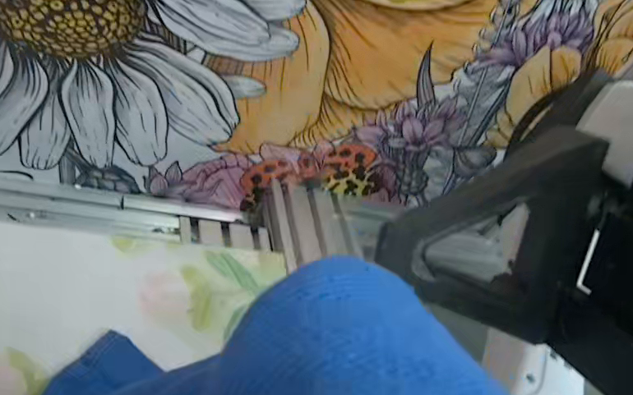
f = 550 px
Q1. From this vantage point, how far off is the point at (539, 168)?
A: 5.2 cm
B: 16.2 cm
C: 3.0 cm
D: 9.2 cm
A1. B

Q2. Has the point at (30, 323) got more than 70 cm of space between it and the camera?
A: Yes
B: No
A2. B

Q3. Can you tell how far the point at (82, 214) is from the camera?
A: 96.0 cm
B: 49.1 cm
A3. B

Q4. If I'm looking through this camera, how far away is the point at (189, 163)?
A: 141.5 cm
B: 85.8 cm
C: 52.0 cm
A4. C

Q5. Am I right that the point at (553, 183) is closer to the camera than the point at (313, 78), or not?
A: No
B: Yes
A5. B

